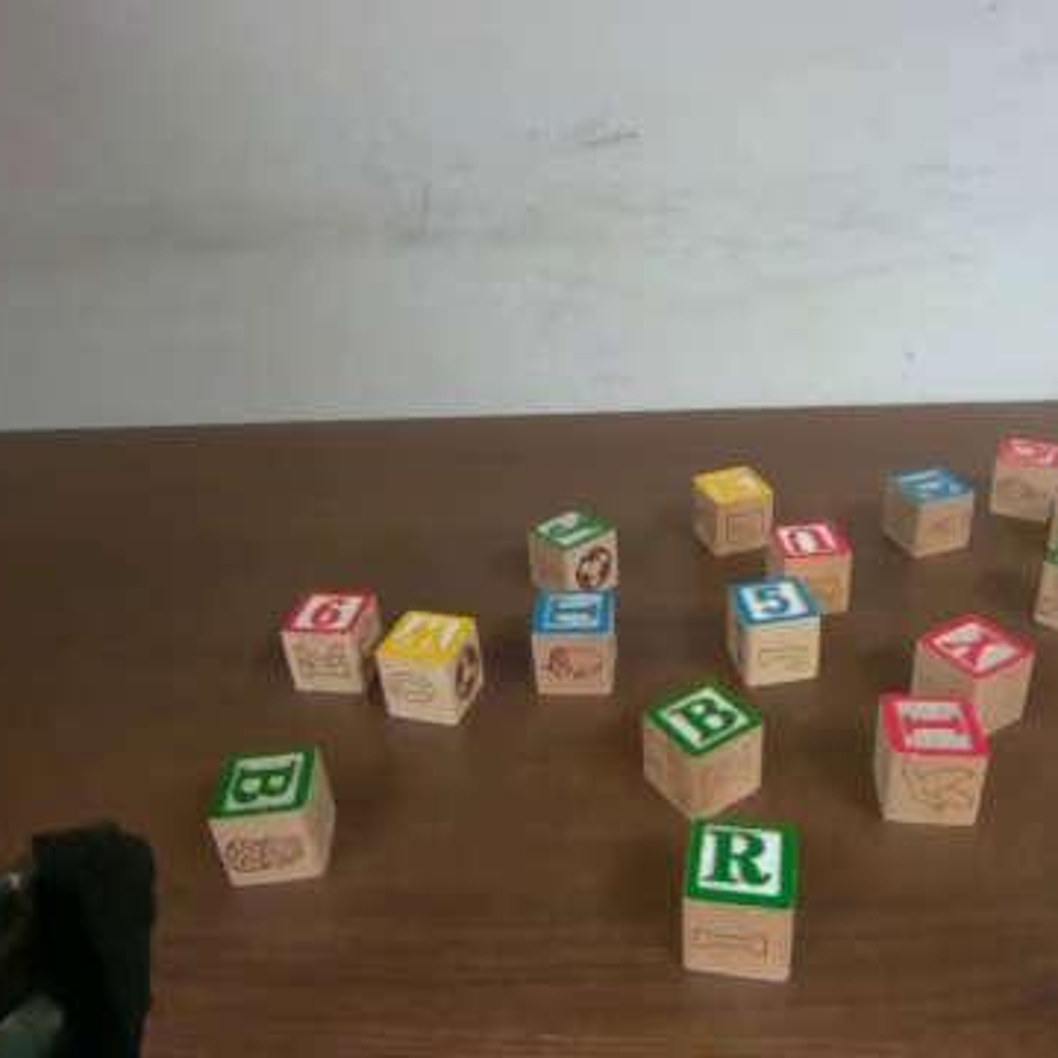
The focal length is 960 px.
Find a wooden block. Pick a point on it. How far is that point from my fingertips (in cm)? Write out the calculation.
Where the fingertips would meet: at (611, 869), depth ≈ 9.5 cm
Wooden block: at (271, 818), depth ≈ 29.3 cm
Ahead = object depth − fingertip depth = 29.3 − 9.5 = 19.8 cm
Right of the fingertips ≈ -10.7 cm
Down from the fingertips ≈ 5.5 cm
Total distance = √(ahead² + right² + down²) = √(19.8² + (-10.7)² + 5.5²) = 23.2 cm
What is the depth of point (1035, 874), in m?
0.29
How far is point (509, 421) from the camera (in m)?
0.63
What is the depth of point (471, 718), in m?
0.37
